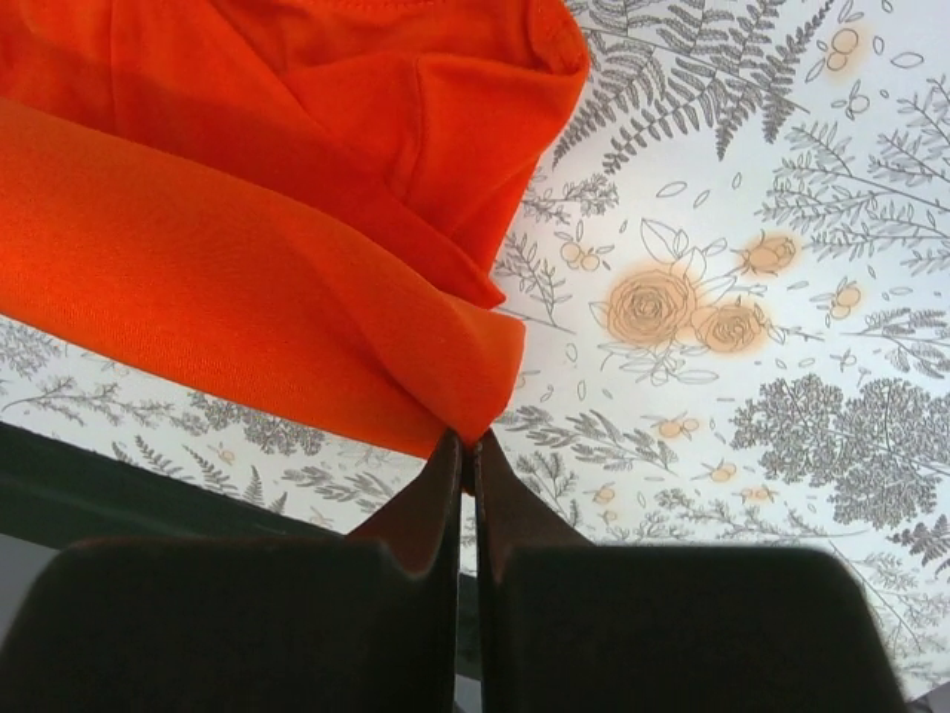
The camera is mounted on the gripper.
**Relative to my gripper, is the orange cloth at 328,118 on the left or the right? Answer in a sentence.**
The orange cloth at 328,118 is positioned to the gripper's left.

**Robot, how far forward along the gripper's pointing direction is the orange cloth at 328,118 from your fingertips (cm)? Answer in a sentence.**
The forward offset of the orange cloth at 328,118 from the gripper's fingertips along the tool axis is 13.8 centimetres.

